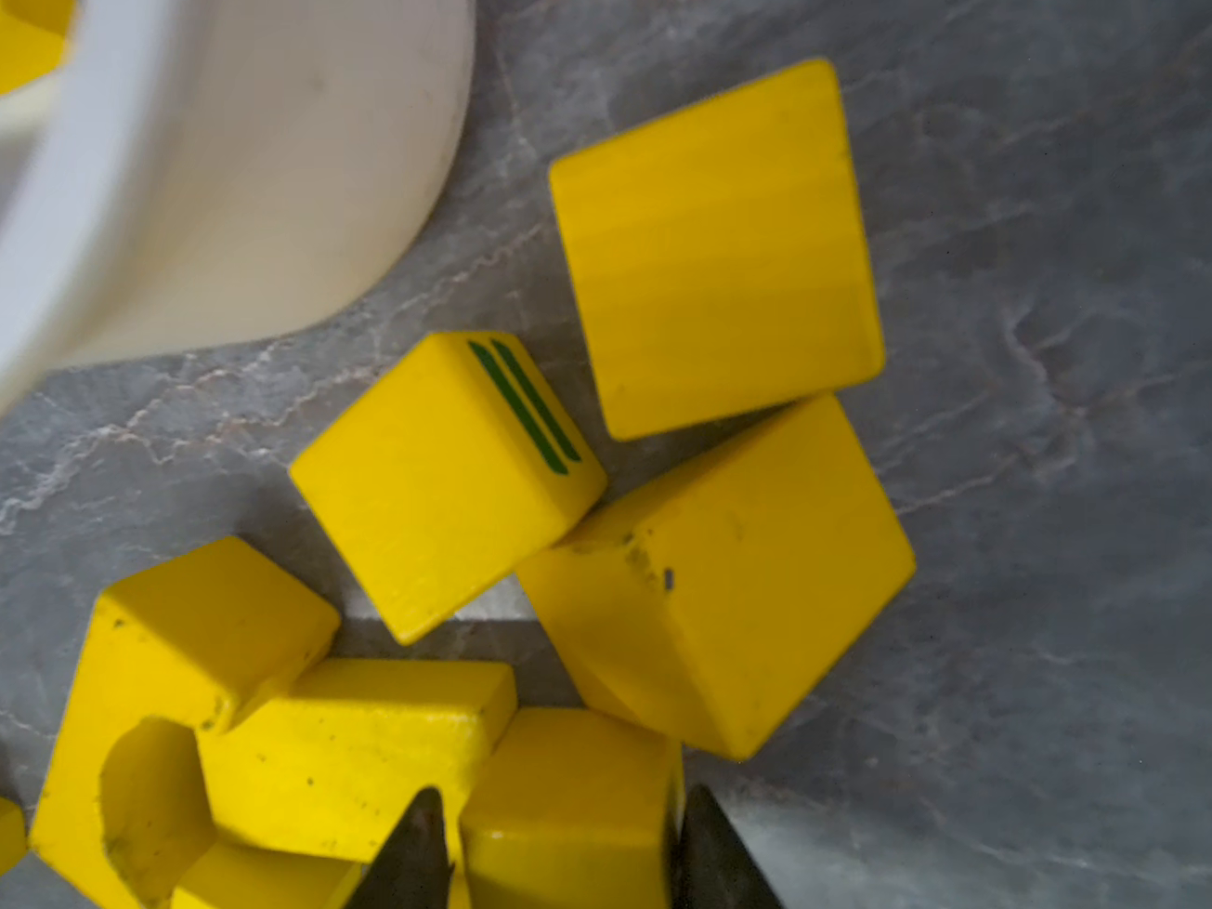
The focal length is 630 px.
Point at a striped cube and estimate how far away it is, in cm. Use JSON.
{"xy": [446, 486], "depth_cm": 7.9}
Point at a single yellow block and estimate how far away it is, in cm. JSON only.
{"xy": [571, 876], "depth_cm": 8.3}
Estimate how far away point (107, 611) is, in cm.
9.9
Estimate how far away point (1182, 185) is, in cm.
7.7
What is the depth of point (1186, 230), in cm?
7.8
